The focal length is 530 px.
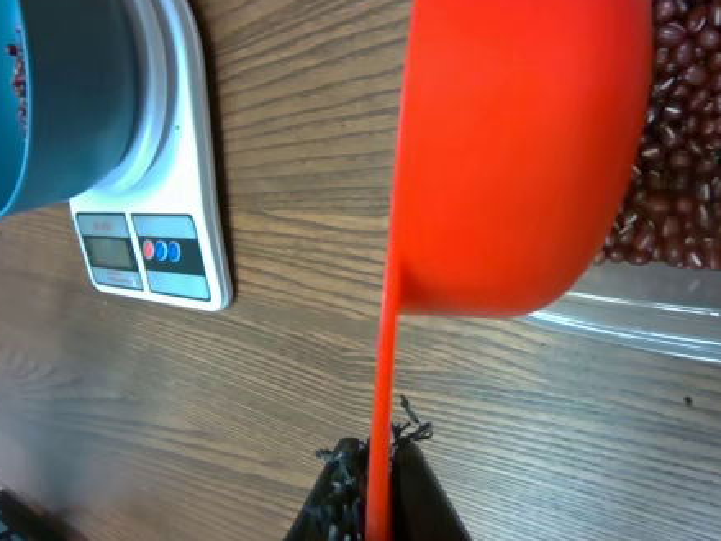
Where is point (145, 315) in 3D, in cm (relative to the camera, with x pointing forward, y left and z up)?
(41.0, 16.2, -3.4)

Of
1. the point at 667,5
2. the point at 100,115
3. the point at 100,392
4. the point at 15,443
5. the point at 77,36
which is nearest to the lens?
the point at 667,5

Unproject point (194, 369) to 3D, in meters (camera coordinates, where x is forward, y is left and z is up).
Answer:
(0.384, 0.117, -0.070)

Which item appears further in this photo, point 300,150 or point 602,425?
point 300,150

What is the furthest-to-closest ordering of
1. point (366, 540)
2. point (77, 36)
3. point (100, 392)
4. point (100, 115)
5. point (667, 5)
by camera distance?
point (100, 392) → point (100, 115) → point (77, 36) → point (667, 5) → point (366, 540)

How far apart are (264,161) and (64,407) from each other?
375 mm

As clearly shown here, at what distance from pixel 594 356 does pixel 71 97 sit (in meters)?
0.260

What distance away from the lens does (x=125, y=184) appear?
0.335 metres

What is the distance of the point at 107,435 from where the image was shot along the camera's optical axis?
1.585 feet

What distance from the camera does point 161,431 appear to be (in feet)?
1.403

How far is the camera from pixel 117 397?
0.460 meters

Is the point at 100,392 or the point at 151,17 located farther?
the point at 100,392

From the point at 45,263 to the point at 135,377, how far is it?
0.506 ft

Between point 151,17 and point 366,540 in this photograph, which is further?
point 151,17

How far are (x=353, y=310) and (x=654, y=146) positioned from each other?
0.168 meters

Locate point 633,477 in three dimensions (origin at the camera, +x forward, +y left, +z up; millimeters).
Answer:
(210, -112, -85)

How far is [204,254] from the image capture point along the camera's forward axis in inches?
12.77

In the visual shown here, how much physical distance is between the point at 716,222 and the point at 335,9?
19.5 centimetres

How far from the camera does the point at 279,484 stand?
350 mm

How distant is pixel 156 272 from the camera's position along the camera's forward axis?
0.361m

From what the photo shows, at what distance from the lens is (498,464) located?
24.7 cm

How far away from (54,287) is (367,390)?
13.76 inches

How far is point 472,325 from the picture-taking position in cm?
24.3
